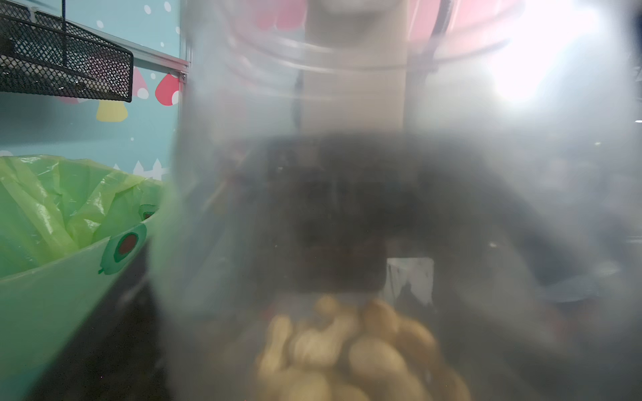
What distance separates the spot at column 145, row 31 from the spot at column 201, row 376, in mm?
790 millimeters
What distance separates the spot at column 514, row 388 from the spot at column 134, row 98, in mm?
824 millimeters
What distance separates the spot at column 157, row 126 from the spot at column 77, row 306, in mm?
661 millimeters
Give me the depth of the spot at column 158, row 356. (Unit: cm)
7.0 centimeters
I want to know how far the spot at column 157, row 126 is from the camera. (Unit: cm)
67.6 centimeters
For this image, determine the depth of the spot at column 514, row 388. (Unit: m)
0.058 meters
